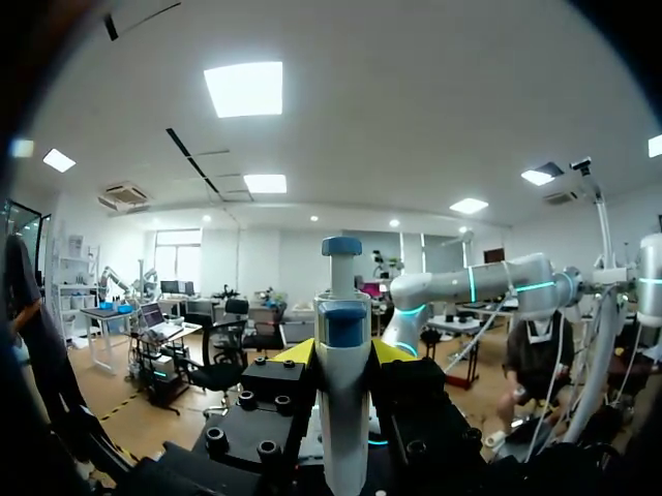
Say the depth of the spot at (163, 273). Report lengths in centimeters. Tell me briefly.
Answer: The camera is separated from the spot at (163, 273) by 444.2 centimeters.
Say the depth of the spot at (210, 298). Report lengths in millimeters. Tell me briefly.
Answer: In this image, the depth of the spot at (210, 298) is roughly 4226 millimeters.
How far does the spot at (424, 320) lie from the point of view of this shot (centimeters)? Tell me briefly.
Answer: The camera is separated from the spot at (424, 320) by 60.5 centimeters.
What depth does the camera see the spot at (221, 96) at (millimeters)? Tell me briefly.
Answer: From where the picture was taken, the spot at (221, 96) is about 1137 millimeters away.
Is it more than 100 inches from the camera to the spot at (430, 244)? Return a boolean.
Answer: true
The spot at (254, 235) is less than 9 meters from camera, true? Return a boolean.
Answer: true
